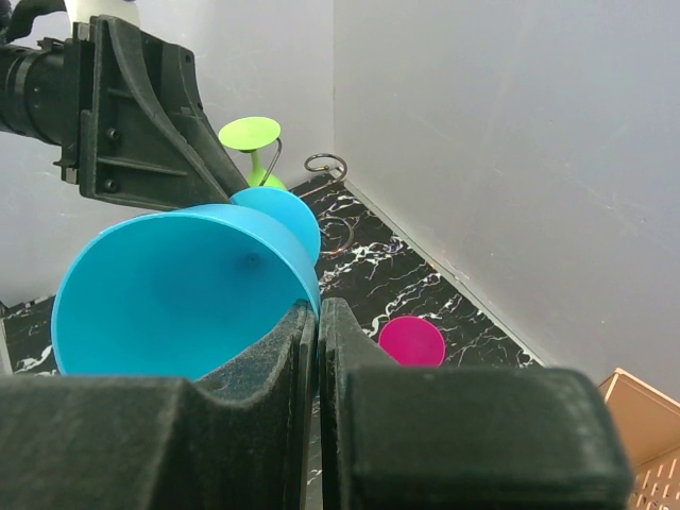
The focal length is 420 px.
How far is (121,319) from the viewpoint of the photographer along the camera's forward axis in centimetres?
14.9

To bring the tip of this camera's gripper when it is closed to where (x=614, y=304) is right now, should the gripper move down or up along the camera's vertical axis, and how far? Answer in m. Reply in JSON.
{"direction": "down", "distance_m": 0.046}

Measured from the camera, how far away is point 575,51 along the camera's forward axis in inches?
18.92

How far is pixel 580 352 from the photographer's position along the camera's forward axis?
25.36 inches

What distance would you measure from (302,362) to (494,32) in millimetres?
592

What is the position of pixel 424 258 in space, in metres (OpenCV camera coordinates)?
(0.166, 0.000, 0.831)

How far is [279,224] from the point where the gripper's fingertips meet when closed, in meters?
0.034

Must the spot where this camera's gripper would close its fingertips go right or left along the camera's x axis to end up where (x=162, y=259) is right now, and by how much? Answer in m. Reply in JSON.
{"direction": "left", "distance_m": 0.059}

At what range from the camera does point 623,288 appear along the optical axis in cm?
54.8

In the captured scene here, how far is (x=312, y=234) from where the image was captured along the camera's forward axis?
28.4cm

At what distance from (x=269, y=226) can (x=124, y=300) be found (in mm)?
59

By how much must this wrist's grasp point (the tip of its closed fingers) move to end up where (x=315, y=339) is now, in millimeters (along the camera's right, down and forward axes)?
(1, 6, -29)

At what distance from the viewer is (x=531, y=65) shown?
528mm

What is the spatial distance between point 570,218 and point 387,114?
1.263 feet

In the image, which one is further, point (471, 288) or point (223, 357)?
point (471, 288)

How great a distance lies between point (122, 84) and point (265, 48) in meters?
0.576

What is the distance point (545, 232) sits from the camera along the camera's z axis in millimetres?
612

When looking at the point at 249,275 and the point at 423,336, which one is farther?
the point at 423,336

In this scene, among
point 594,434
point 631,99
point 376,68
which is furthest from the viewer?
point 376,68

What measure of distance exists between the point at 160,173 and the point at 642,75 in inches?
19.24

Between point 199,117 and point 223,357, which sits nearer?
point 223,357

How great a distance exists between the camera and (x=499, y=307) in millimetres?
747

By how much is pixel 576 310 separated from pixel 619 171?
22.2 cm

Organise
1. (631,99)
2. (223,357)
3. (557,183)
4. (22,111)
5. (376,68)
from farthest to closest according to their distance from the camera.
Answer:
(376,68)
(557,183)
(631,99)
(22,111)
(223,357)

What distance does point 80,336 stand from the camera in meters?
0.133

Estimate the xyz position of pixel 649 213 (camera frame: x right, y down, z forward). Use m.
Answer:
(0.363, -0.054, 0.485)

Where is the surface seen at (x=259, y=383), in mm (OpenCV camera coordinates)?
(-14, 22, 73)
